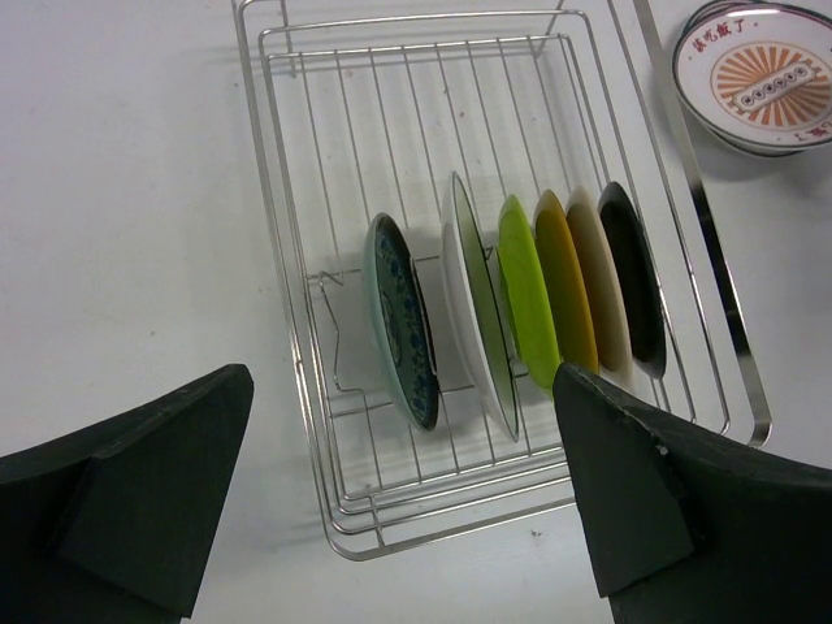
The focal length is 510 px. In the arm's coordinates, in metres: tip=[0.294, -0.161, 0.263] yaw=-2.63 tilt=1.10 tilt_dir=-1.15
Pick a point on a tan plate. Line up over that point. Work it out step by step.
Tan plate: pixel (602, 285)
Spot straight below the gripper: (357, 406)
Offset right in the image ~ 0.138 m
Offset up in the image ~ 0.067 m
Image right, in the arm's axes = (cos(yaw), sin(yaw)) = (cos(-2.63), sin(-2.63)) = (-0.872, -0.490)
Image up, in the arm's axes = (-sin(yaw), cos(yaw)) = (0.490, -0.872)
Move = offset right * image right + offset up * image up = 0.138 * (-0.872, -0.490) + 0.067 * (0.490, -0.872) = (-0.088, -0.126) m
New position = tip + move = (0.294, -0.161) + (-0.088, -0.126) = (0.206, -0.287) m
Length of the move = sqrt((-0.088)**2 + (-0.126)**2) = 0.154 m
Already lined up (within 0.02 m)? 0.154 >= 0.02, so no
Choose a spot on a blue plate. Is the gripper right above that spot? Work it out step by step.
Blue plate: pixel (397, 312)
Spot straight below the gripper: (357, 406)
Offset right in the image ~ 0.027 m
Offset up in the image ~ 0.068 m
Image right, in the arm's axes = (cos(yaw), sin(yaw)) = (cos(-2.63), sin(-2.63)) = (-0.872, -0.490)
Image up, in the arm's axes = (-sin(yaw), cos(yaw)) = (0.490, -0.872)
Move = offset right * image right + offset up * image up = 0.027 * (-0.872, -0.490) + 0.068 * (0.490, -0.872) = (0.010, -0.073) m
New position = tip + move = (0.294, -0.161) + (0.010, -0.073) = (0.304, -0.234) m
Length of the move = sqrt(0.010**2 + (-0.073)**2) = 0.074 m
Lined up (within 0.02 m)? 0.074 >= 0.02, so no
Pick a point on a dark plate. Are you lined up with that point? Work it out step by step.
Dark plate: pixel (622, 226)
Spot straight below the gripper: (357, 406)
Offset right in the image ~ 0.166 m
Offset up in the image ~ 0.113 m
Image right, in the arm's axes = (cos(yaw), sin(yaw)) = (cos(-2.63), sin(-2.63)) = (-0.872, -0.490)
Image up, in the arm's axes = (-sin(yaw), cos(yaw)) = (0.490, -0.872)
Move = offset right * image right + offset up * image up = 0.166 * (-0.872, -0.490) + 0.113 * (0.490, -0.872) = (-0.089, -0.180) m
New position = tip + move = (0.294, -0.161) + (-0.089, -0.180) = (0.205, -0.341) m
Length of the move = sqrt((-0.089)**2 + (-0.180)**2) = 0.201 m
Lined up (within 0.02 m)? 0.201 >= 0.02, so no
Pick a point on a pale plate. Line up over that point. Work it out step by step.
Pale plate: pixel (466, 280)
Spot straight below the gripper: (357, 406)
Offset right in the image ~ 0.049 m
Offset up in the image ~ 0.060 m
Image right, in the arm's axes = (cos(yaw), sin(yaw)) = (cos(-2.63), sin(-2.63)) = (-0.872, -0.490)
Image up, in the arm's axes = (-sin(yaw), cos(yaw)) = (0.490, -0.872)
Move = offset right * image right + offset up * image up = 0.049 * (-0.872, -0.490) + 0.060 * (0.490, -0.872) = (-0.013, -0.076) m
New position = tip + move = (0.294, -0.161) + (-0.013, -0.076) = (0.281, -0.237) m
Length of the move = sqrt((-0.013)**2 + (-0.076)**2) = 0.077 m
Already lined up (within 0.02 m)? 0.077 >= 0.02, so no
